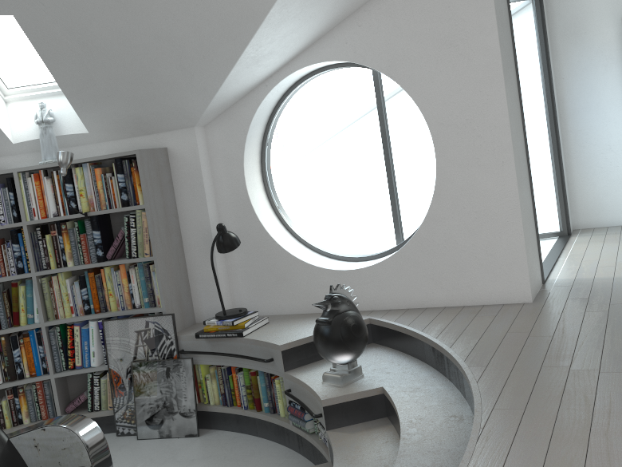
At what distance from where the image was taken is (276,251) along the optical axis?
17.3 ft

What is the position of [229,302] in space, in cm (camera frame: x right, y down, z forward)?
(-62, 53, 545)

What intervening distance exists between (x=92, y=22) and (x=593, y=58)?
4888 mm

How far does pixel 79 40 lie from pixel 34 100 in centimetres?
116

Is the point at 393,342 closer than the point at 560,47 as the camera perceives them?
Yes

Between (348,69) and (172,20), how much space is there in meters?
33.1

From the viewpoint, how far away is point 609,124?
689 centimetres

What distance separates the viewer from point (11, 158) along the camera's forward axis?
553 cm

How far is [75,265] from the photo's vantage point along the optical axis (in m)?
5.34

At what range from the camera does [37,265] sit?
17.5 ft

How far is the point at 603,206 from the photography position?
7.04 m

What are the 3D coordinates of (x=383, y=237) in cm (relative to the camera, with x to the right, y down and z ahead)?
(261, 14, 2518)

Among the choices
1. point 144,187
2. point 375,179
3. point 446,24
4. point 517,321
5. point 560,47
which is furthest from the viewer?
point 375,179

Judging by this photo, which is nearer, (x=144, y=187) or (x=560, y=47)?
(x=144, y=187)

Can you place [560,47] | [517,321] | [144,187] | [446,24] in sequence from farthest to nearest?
1. [560,47]
2. [144,187]
3. [446,24]
4. [517,321]

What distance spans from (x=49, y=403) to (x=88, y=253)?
1.16 m

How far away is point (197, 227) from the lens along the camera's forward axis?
537cm

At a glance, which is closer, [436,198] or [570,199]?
[436,198]

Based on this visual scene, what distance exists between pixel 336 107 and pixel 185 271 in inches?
1254

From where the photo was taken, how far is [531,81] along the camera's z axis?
2763 centimetres

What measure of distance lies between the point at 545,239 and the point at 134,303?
3.97 m

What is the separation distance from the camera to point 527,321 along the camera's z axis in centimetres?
410

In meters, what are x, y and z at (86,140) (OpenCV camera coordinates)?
(-1.72, -0.72, 5.47)
